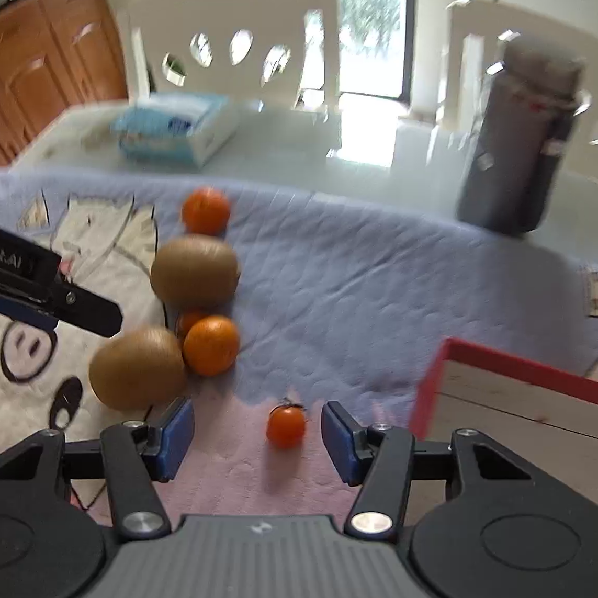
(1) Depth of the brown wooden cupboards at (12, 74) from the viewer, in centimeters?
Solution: Estimated at 101.9 cm.
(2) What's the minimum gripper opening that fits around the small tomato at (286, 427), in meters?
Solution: That'd be about 0.024 m.
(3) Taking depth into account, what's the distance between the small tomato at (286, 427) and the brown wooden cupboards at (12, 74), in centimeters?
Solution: I'd say 154.0 cm.
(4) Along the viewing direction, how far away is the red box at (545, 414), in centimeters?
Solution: I'd estimate 19.7 cm.
